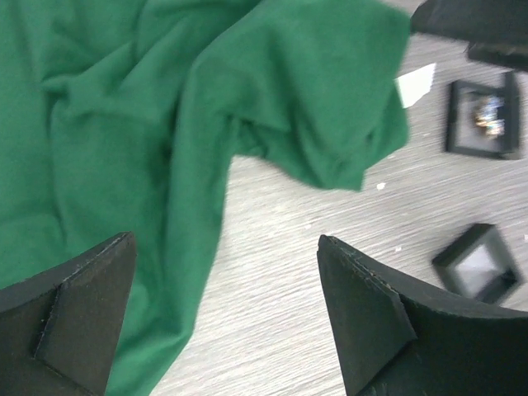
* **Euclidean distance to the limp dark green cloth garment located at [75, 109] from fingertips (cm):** 17
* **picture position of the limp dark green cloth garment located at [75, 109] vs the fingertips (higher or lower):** higher
